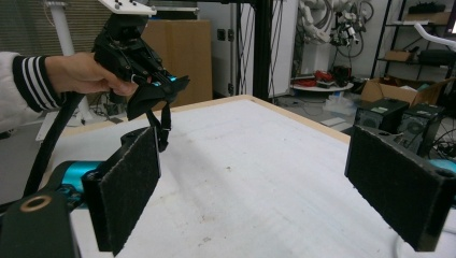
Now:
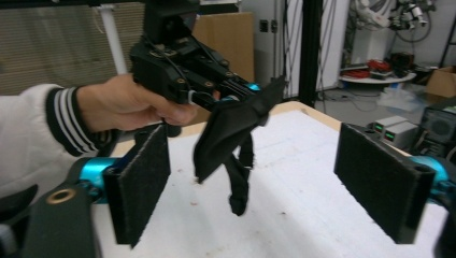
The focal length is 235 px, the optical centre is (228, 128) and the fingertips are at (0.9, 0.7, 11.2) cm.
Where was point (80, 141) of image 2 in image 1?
[43, 99]
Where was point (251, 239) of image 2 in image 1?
[199, 185]
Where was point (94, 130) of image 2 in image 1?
[57, 91]
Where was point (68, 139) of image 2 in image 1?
[33, 96]
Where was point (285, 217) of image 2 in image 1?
[230, 170]
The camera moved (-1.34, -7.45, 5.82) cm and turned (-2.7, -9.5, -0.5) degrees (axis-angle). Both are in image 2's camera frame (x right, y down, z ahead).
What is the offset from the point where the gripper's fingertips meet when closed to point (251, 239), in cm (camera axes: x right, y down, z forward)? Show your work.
Match in image 1: (199, 185)
Lens distortion: small
Without the rotation = (199, 185) rotated by (2.7, 9.5, 0.5) degrees = (238, 173)
Shift in y = 173 - 239 = -66 px
Pixels from centre = 173 - 128 = 45 px
Depth = (focal length * move down - pixels from centre * move ahead) / shift = (235 * (-7.45) - 45 * 5.82) / (-66) = (-1750.75 - 261.9) / (-66) = -2012.65 / (-66) = 30.5 cm
Right of the camera = (x - centre x) * depth / focal length = (251 - 228) * 30.5 / 235 = 3.0 cm
Down from the camera = (y - centre y) * depth / focal length = (239 - 128) * 30.5 / 235 = 14.4 cm
From the fingertips = (right, down, depth) - fingertips = (3.0, 14.4, 30.5) - (0.9, 0.7, 11.2) = (2.1, 13.7, 19.3) cm
Between the fingers? no
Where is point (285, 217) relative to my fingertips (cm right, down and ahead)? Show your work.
Match in image 1: (230, 170)
Lens distortion: small
Without the rotation = (230, 170) rotated by (2.7, 9.5, 0.5) degrees = (269, 159)
Shift in y = 159 - 217 = -58 px
Pixels from centre = 159 - 128 = 31 px
Depth = (focal length * move down - pixels from centre * move ahead) / shift = (235 * (-7.45) - 31 * 5.82) / (-58) = (-1750.75 - 180.42) / (-58) = -1931.17 / (-58) = 33.3 cm
Right of the camera ≈ 8.2 cm
Down from the camera ≈ 12.8 cm
From the fingertips = (right, down, depth) - fingertips = (8.2, 12.8, 33.3) - (0.9, 0.7, 11.2) = (7.3, 12.1, 22.1) cm
Between the fingers? no
